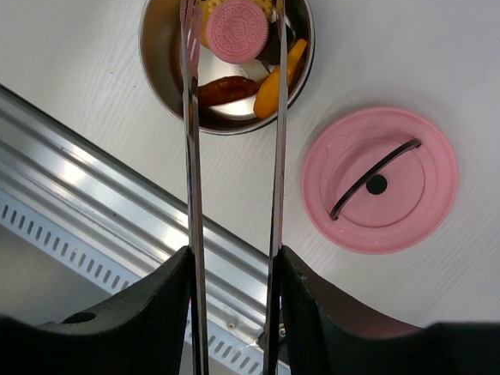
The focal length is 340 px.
### What depth would a depth sensor at the camera report for the pink lid located at (401, 206)? In inches, please.
In this image, the depth of the pink lid located at (401, 206) is roughly 10.8 inches.

### For the next grasp on the small steel bowl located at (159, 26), shift left or shift right?
The small steel bowl lies to the gripper's left.

### Determine the left-right offset of the thin dark handle located at (415, 143) from the fingertips. In inches, please.
The side-to-side move that centers the gripper on the thin dark handle located at (415, 143) is 5.3 inches to the right.

### My fingers vs the pink lid located at (401, 206): how far apart, left to right? In inches, please.
The horizontal offset in the image from the tool tip to the pink lid located at (401, 206) is 5.3 inches to the right.

### gripper pushed 8 inches where it points... still short of the thin dark handle located at (415, 143)? Answer yes or no.
no

